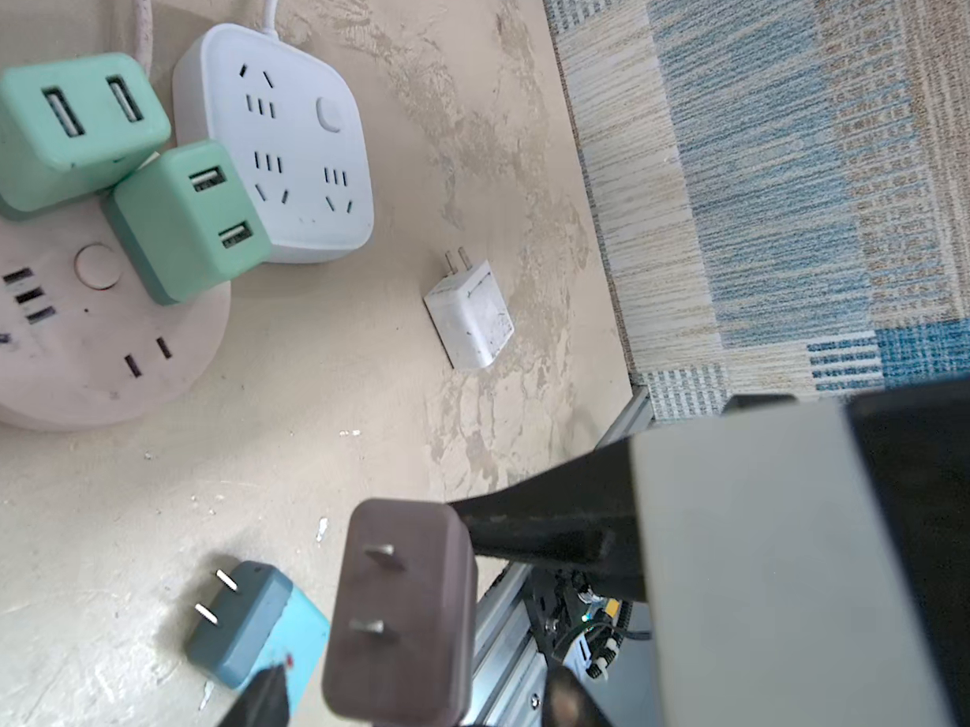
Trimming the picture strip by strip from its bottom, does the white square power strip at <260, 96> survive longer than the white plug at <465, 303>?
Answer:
yes
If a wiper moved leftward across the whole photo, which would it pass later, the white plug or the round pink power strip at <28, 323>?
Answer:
the round pink power strip
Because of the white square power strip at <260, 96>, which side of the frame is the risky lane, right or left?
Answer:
left
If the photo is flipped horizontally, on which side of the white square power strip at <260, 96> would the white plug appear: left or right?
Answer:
left
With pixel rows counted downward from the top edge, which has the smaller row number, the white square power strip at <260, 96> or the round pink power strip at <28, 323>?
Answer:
the white square power strip
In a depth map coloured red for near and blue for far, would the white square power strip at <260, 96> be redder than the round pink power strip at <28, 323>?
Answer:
no
